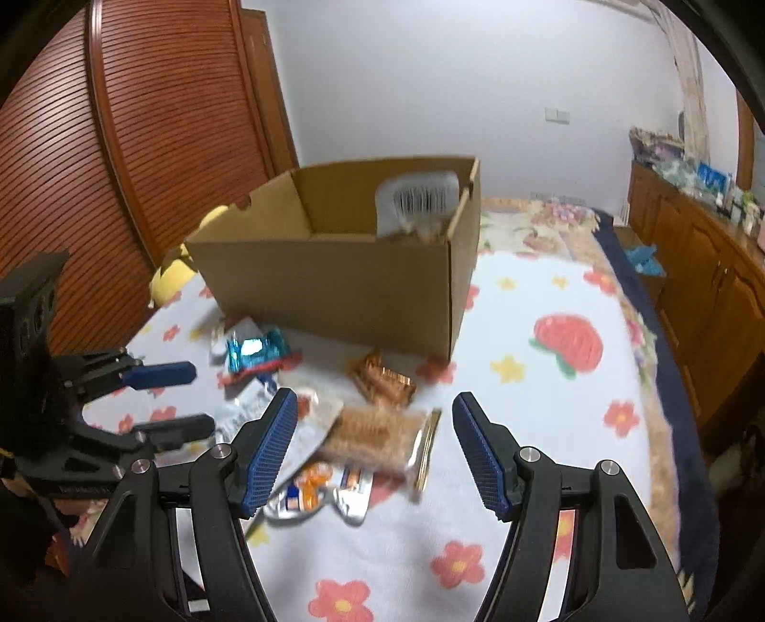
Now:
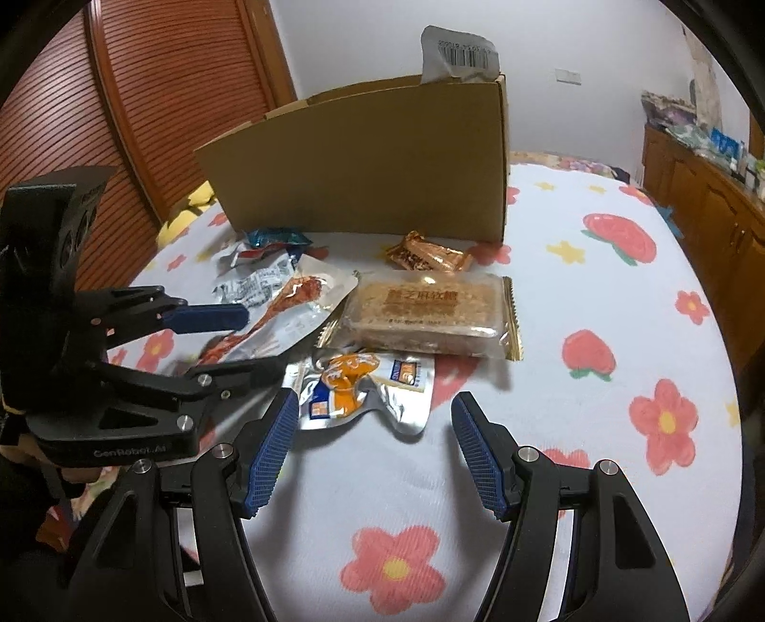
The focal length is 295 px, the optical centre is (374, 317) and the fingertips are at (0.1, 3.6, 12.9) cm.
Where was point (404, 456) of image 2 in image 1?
[349, 535]
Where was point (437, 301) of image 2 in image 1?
[373, 434]
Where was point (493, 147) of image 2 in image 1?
[440, 293]
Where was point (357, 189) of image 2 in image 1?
[327, 309]
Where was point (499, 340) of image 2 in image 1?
[414, 468]
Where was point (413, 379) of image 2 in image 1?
[357, 484]
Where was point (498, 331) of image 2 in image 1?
[414, 461]
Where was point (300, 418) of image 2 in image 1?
[280, 508]
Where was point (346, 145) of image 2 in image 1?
[316, 276]
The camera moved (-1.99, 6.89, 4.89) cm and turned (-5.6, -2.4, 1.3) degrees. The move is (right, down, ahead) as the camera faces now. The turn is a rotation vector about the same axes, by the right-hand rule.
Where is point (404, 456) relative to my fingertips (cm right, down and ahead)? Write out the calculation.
Same point in image 1: (349, 535)
Lens distortion: too large to triangulate
Estimated depth ~ 12.3 cm
Right of the camera ~ 1.3 cm
Down from the camera ~ 6.3 cm
From the fingertips = (right, down, depth) - fingertips = (1.3, 6.3, 12.3) - (0.1, 3.6, 12.9) = (1.2, 2.7, -0.6) cm
Between the fingers? no
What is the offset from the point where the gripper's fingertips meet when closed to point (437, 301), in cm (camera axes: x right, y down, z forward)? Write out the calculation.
Same point in image 1: (373, 434)
Lens distortion: too large to triangulate
Estimated depth ~ 13.6 cm
Right of the camera = (x - centre x) * depth / focal length = (437 - 374) * 13.6 / 295 = 2.9 cm
Down from the camera = (y - centre y) * depth / focal length = (301 - 317) * 13.6 / 295 = -0.7 cm
From the fingertips = (right, down, depth) - fingertips = (2.9, -0.7, 13.6) - (0.1, 3.6, 12.9) = (2.8, -4.3, 0.7) cm
Between the fingers? no
